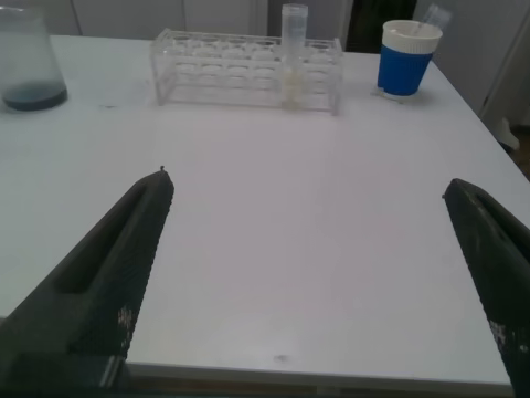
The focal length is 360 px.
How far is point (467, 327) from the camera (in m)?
0.248
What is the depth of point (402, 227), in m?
0.322
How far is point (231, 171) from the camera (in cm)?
37.2
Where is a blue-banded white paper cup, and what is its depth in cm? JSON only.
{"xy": [410, 37], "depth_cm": 45.2}
